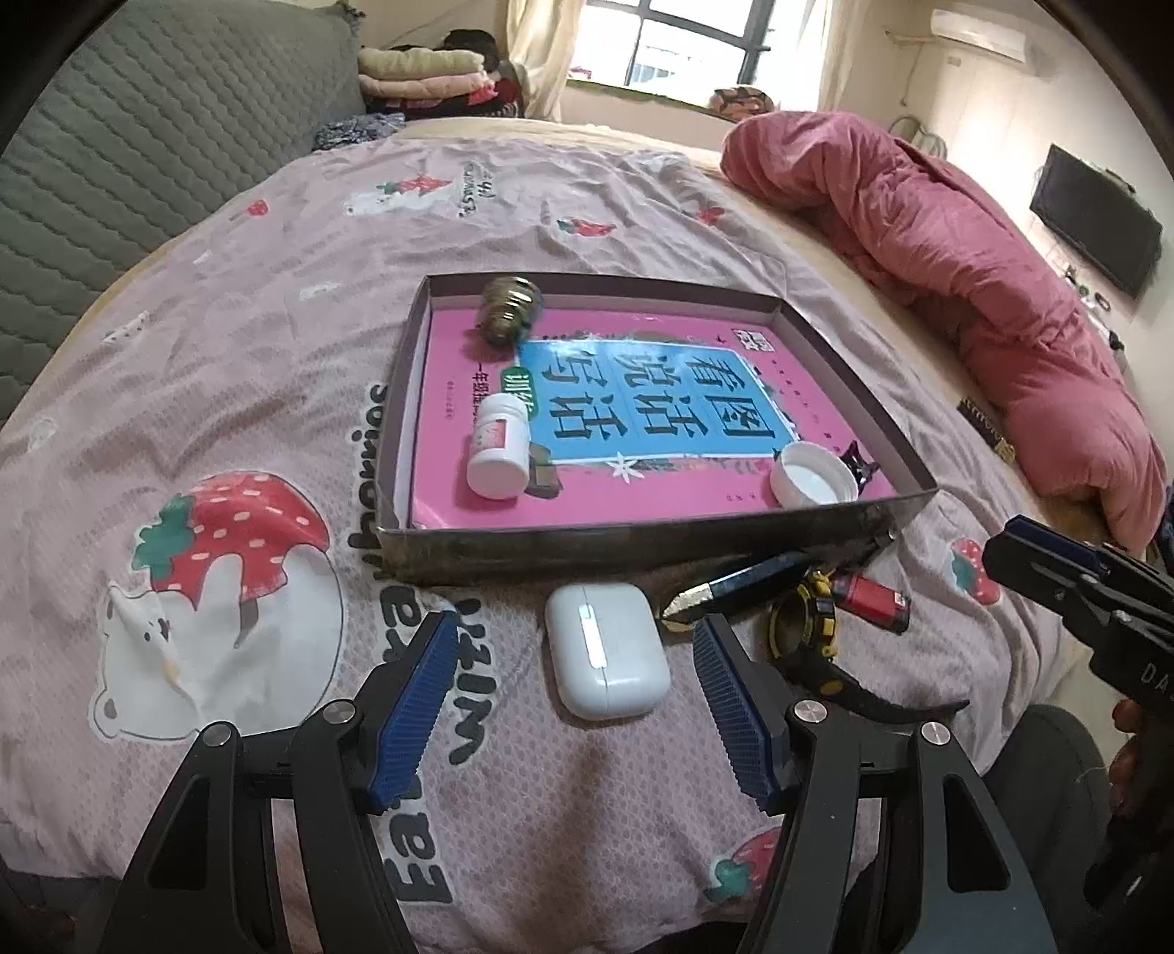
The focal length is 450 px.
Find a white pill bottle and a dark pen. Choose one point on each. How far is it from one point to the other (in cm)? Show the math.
White pill bottle: pixel (499, 456), depth: about 18.6 cm
Dark pen: pixel (742, 587), depth: about 18.9 cm
Offset in the image plane: about 11.9 cm
Depth offset = 18.9 - 18.6 = 0.3 cm
Straight-line distance = sqrt(offset in the image plane^2 + depth offset^2) = sqrt(11.9^2 + 0.3^2) = 11.9 cm
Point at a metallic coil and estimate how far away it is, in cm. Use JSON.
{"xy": [509, 304], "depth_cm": 25.8}
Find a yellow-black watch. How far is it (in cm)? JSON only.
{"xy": [803, 624], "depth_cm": 17.4}
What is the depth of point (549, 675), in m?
0.166
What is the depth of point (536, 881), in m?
0.120
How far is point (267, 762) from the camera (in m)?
0.059
